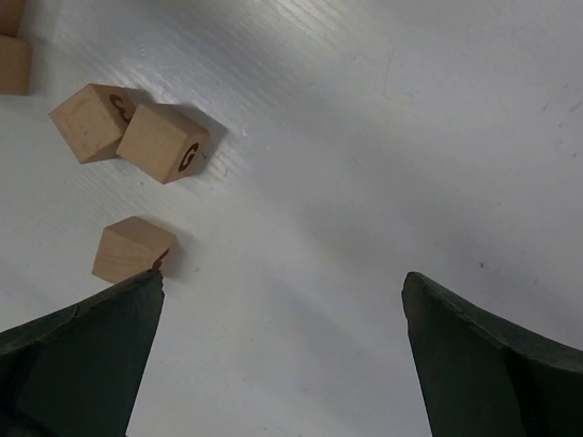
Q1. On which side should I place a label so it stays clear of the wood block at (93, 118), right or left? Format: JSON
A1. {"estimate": "right"}

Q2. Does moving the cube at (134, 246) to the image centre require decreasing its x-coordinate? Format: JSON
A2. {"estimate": "no"}

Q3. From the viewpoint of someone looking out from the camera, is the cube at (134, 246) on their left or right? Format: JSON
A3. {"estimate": "left"}

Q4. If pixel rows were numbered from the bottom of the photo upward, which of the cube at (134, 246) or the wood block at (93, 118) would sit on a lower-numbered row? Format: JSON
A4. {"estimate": "the cube"}

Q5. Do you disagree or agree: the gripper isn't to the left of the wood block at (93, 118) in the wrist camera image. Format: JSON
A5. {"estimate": "agree"}

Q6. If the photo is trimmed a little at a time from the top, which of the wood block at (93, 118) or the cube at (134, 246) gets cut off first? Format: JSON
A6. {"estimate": "the wood block"}

